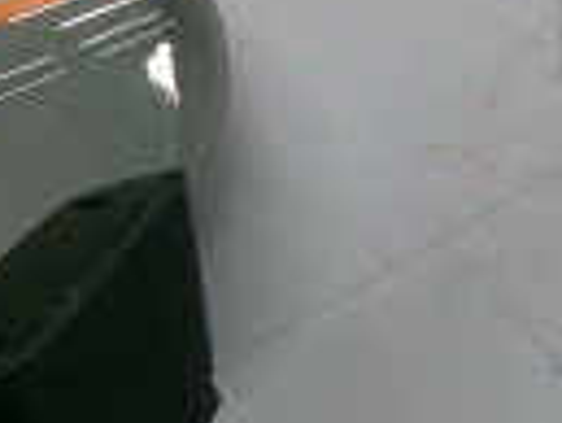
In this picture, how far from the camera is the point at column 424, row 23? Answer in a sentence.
In this image, the depth of the point at column 424, row 23 is roughly 0.258 m.
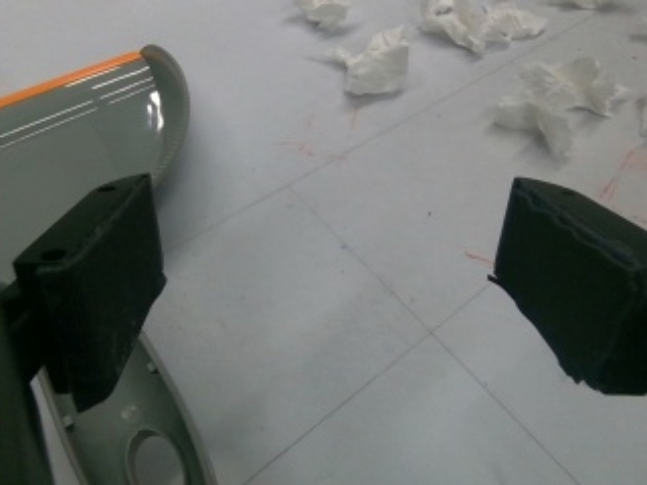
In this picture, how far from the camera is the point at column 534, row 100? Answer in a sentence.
In this image, the depth of the point at column 534, row 100 is roughly 0.234 m.
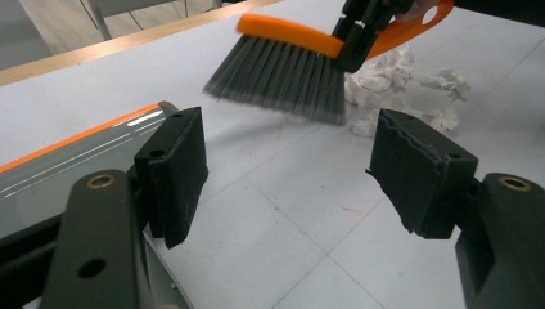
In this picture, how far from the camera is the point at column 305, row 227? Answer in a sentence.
In this image, the depth of the point at column 305, row 227 is roughly 0.201 m.
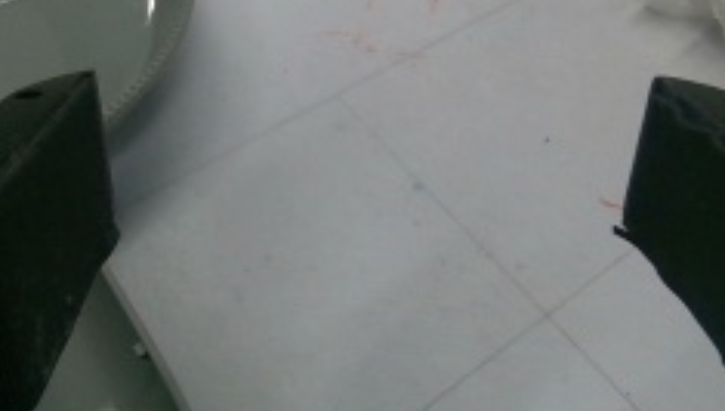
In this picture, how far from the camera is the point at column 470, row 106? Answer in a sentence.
In this image, the depth of the point at column 470, row 106 is roughly 0.209 m.
